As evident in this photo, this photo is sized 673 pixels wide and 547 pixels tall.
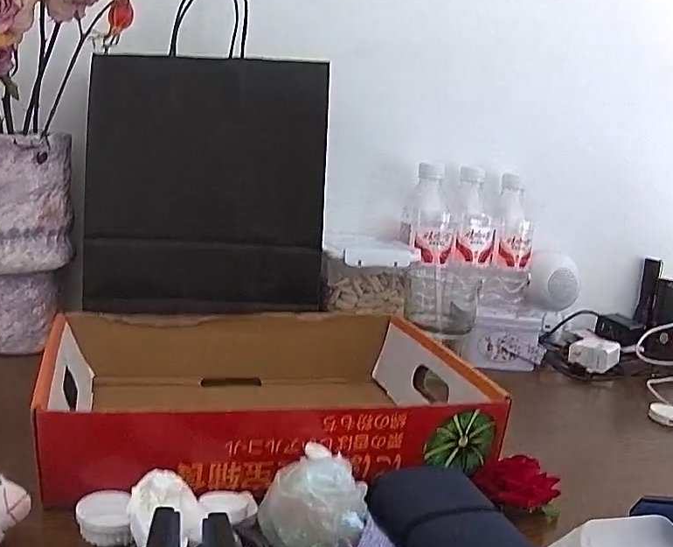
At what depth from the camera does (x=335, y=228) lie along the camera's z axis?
0.83 meters

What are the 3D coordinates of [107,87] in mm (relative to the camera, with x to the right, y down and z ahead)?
(-229, -199, 634)

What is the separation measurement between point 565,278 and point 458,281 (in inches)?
8.20

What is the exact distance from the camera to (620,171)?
931mm

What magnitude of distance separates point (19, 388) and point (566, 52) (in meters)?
0.83

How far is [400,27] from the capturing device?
80.7cm

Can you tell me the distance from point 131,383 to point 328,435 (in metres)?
0.26

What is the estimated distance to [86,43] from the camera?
2.306 ft

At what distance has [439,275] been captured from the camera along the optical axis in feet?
2.43

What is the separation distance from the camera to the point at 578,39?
2.874 feet

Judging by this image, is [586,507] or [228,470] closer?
[228,470]

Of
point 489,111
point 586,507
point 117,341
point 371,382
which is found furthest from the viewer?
point 489,111

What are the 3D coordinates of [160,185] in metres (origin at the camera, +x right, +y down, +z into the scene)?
(-0.181, -0.095, 0.663)

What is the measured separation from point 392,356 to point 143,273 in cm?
27.3

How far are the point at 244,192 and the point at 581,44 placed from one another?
1.860 ft

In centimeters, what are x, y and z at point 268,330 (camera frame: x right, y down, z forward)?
(-6.5, 5.4, 62.5)

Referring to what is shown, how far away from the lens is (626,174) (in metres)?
0.93

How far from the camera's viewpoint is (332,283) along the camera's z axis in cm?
72.8

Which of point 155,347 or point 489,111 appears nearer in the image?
point 155,347

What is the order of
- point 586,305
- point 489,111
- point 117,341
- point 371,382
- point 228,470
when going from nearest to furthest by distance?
point 228,470, point 117,341, point 371,382, point 489,111, point 586,305

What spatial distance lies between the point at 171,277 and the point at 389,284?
0.24 metres

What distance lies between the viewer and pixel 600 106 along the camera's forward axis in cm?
90.3

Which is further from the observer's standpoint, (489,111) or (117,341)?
(489,111)
